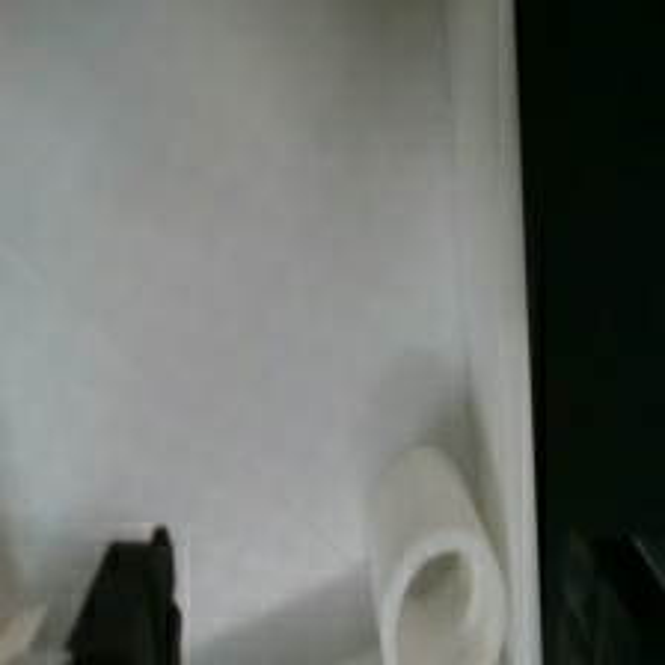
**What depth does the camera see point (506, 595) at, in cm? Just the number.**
12.6

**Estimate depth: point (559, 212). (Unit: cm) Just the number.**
13.4

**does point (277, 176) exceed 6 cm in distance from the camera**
Yes

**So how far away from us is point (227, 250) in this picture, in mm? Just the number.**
124

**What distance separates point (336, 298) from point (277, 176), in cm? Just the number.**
2.5

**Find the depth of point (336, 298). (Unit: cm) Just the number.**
13.0

